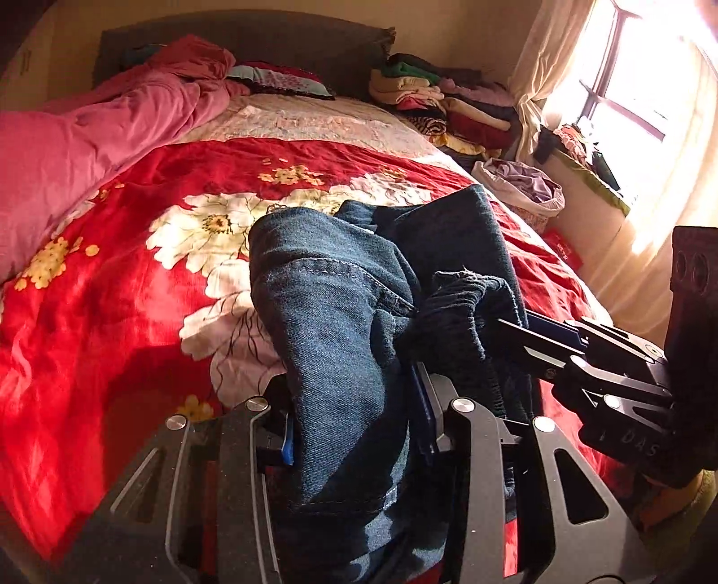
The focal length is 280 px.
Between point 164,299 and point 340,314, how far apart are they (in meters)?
0.164

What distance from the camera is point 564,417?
199mm

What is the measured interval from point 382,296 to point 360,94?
1.957 m

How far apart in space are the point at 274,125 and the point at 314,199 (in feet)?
1.605

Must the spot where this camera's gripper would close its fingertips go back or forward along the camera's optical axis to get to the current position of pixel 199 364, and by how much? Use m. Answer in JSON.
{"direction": "forward", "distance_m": 0.028}

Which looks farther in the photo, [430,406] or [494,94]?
[494,94]

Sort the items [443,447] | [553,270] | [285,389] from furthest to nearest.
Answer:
[553,270]
[285,389]
[443,447]

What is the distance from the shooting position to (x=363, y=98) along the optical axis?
156.5 centimetres

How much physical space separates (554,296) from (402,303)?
32.8 cm

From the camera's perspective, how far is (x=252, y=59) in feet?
3.759

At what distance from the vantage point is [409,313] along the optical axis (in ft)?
0.409

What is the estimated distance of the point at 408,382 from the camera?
101mm

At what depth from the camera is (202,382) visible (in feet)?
0.499

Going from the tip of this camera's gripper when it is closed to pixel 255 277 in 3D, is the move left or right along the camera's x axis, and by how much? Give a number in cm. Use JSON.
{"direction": "left", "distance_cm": 4.3}

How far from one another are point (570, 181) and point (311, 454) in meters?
1.935

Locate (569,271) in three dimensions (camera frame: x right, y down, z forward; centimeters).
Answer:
(35.7, -2.5, 36.9)

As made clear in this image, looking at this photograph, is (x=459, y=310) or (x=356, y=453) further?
(x=459, y=310)

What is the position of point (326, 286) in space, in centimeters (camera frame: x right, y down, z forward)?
(-1.2, 0.0, 10.5)

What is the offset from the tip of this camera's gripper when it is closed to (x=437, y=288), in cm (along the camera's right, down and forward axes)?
(3.9, -3.4, 0.1)

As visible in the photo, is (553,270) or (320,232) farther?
(553,270)

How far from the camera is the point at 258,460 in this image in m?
0.062

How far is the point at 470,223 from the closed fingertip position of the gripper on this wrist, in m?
0.104

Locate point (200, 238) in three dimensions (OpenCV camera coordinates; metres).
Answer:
(-0.155, -0.047, 0.238)

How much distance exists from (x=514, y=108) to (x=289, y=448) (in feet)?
6.910

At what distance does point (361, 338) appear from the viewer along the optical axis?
0.103 meters

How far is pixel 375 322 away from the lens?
4.36 inches

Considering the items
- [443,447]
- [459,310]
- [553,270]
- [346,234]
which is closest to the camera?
[443,447]
